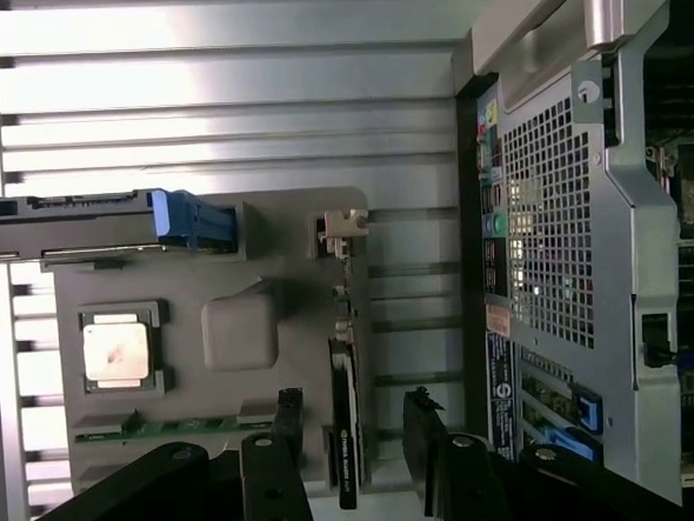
Tell which is farther away: the gpu at x=345, y=439 or the spot at x=80, y=6. Tell me briefly.
I think the spot at x=80, y=6.
How much distance separates the camera from the spot at x=634, y=307? Tell me briefly.
About 17.0 centimeters from the camera.
Looking at this photo, what's the depth of the spot at x=275, y=293? Tell me briefly.
Roughly 32.1 centimeters.
What depth does the camera see the spot at x=427, y=218 at? Tell me briefly.
Estimated at 33.5 centimeters.
what is distance between the spot at x=34, y=480 and the gpu at x=345, y=439
Tell me briefly.
It comes to 24.6 centimeters.
What's the z-distance of the spot at x=165, y=309 from the camera? Tell me briefly.
Roughly 31.8 centimeters from the viewpoint.
